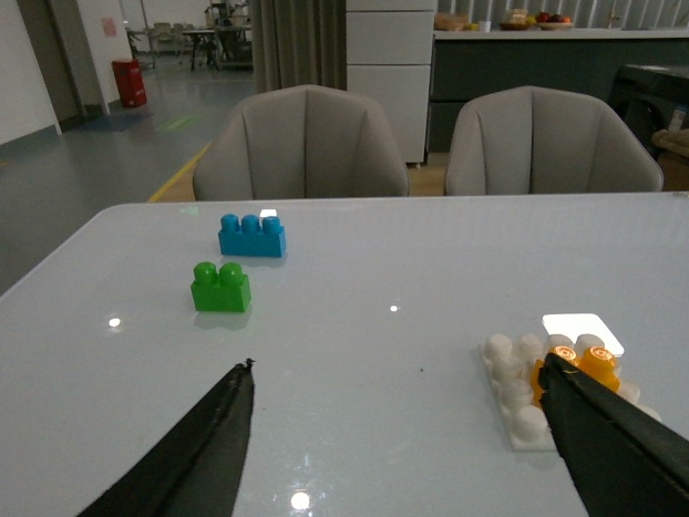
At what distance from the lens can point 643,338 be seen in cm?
49.8

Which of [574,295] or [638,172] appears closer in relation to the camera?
[574,295]

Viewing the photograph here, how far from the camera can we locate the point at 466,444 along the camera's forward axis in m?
0.379

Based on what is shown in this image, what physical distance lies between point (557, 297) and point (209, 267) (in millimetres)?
447

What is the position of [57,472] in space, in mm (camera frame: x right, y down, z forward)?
(-239, 178, 361)

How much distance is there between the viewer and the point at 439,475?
1.160ft

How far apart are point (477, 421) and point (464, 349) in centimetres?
10.0

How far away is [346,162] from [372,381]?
661 mm

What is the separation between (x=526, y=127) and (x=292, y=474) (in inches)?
36.95

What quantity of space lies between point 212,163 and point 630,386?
0.887 meters

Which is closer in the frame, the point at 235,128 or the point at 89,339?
the point at 89,339

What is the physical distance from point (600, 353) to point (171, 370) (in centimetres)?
41.7

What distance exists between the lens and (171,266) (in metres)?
0.661

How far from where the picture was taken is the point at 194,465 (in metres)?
0.069

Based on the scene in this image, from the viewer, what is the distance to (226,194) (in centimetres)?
101.0

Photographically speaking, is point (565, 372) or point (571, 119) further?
point (571, 119)

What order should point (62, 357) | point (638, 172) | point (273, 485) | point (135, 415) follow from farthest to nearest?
point (638, 172)
point (62, 357)
point (135, 415)
point (273, 485)

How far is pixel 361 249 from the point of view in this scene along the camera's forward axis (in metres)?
0.703

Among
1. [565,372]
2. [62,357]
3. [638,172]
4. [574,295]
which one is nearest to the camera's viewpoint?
[565,372]

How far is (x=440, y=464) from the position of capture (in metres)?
0.362

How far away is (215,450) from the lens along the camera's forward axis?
3.01 inches

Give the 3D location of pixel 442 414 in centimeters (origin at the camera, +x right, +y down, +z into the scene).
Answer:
(9.1, 14.5, 40.7)

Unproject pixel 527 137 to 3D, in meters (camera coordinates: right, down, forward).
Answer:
(0.424, -0.279, 1.023)
